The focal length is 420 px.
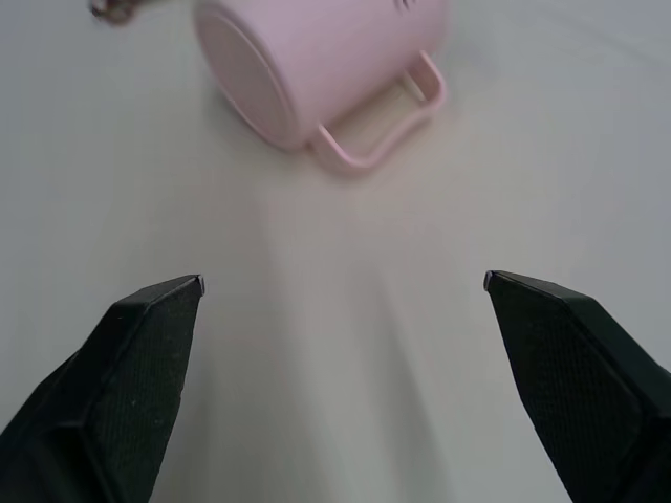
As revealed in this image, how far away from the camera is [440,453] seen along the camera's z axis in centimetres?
15.1

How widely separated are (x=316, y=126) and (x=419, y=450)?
0.466 ft

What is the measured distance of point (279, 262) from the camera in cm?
19.7

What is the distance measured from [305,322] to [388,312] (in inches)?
1.43

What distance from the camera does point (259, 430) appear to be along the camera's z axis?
0.519 feet

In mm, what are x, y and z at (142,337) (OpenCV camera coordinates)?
(-31, 15, 69)

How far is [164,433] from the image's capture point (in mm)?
75

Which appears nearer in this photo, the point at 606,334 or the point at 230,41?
the point at 606,334

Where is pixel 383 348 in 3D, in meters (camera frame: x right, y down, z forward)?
(0.022, 0.042, 0.174)

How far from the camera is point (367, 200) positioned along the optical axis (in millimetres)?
211

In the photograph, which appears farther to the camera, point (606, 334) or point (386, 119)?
point (386, 119)

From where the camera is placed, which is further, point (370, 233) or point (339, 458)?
point (370, 233)

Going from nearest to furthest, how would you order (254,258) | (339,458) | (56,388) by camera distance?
1. (56,388)
2. (339,458)
3. (254,258)

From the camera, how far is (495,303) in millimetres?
99

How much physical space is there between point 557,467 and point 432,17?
194 mm

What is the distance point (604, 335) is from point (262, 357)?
0.133 meters

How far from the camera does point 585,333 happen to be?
0.066m

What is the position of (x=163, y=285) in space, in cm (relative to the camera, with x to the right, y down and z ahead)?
(-3.7, 0.8, 9.1)

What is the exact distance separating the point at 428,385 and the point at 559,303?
101mm

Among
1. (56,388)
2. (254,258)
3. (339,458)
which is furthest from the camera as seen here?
(254,258)

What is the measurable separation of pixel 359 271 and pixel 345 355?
0.130 feet

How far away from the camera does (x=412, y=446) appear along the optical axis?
0.154 meters

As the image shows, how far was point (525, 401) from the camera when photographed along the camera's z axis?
84 millimetres
